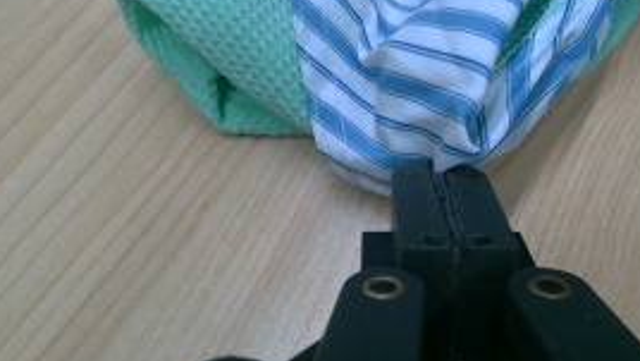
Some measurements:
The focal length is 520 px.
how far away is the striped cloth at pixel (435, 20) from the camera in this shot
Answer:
approx. 93 mm
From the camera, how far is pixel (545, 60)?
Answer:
approx. 98 mm
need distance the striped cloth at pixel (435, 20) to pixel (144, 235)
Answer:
approx. 88 mm
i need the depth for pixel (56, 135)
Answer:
approx. 152 mm
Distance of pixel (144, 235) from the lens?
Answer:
approx. 135 mm
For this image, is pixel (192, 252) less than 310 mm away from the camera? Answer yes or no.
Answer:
yes
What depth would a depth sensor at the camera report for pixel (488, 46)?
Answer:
approx. 89 mm
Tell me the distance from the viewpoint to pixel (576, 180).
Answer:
approx. 119 mm
